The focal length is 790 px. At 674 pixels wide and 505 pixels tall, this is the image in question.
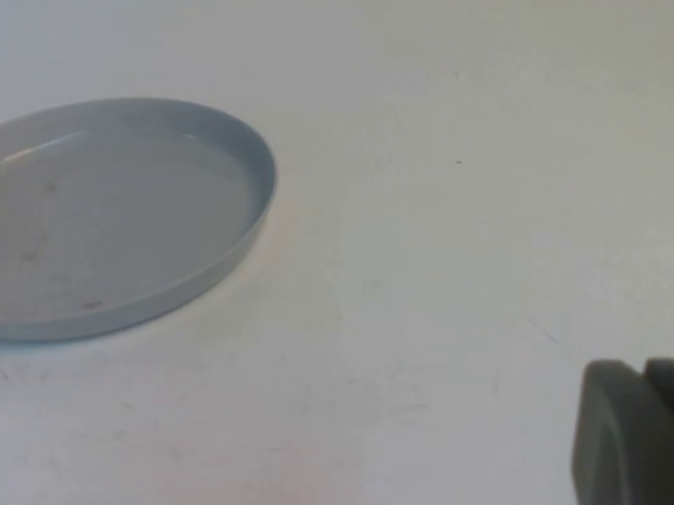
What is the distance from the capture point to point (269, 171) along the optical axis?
1.324 feet

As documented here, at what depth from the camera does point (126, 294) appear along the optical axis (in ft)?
1.15

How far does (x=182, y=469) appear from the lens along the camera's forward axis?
0.914 ft

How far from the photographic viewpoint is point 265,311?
34.2 centimetres

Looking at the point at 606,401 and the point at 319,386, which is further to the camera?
the point at 319,386

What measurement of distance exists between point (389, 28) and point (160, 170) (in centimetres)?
22.7

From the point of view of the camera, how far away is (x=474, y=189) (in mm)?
407

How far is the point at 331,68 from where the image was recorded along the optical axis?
1.721 feet

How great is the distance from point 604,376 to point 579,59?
0.45 metres

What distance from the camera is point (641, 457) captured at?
0.09 m

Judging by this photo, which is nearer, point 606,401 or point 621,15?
point 606,401

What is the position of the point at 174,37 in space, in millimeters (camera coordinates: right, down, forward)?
(-116, -153, 572)

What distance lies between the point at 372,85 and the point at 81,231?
0.683ft

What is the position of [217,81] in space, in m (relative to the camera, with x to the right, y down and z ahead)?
(-0.077, -0.110, 0.516)

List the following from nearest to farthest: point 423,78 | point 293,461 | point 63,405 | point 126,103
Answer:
point 293,461, point 63,405, point 126,103, point 423,78

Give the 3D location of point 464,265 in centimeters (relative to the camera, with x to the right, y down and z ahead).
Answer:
(5.8, 0.6, 36.0)

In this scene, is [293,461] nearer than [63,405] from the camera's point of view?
Yes

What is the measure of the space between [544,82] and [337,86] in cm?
12.8

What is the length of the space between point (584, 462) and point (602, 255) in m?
0.26

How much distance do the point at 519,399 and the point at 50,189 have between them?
26.6cm

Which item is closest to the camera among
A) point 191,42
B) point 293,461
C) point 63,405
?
point 293,461

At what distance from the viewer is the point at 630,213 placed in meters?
0.39

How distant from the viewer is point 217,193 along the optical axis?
0.41 metres
